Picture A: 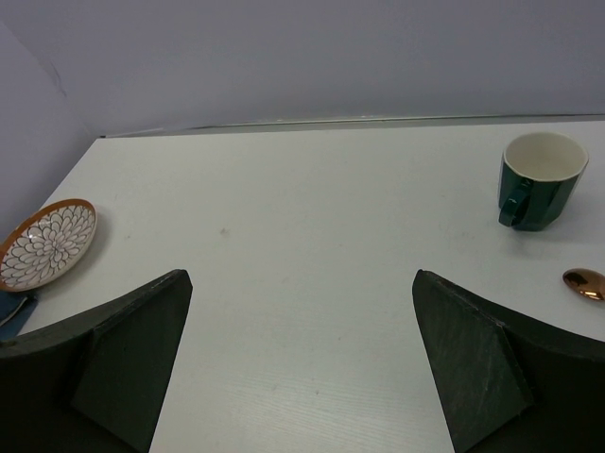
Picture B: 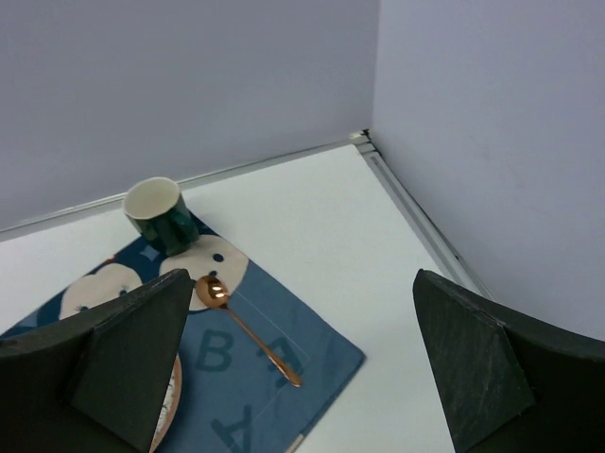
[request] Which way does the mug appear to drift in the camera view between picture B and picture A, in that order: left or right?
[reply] right
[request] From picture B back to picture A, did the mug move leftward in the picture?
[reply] no
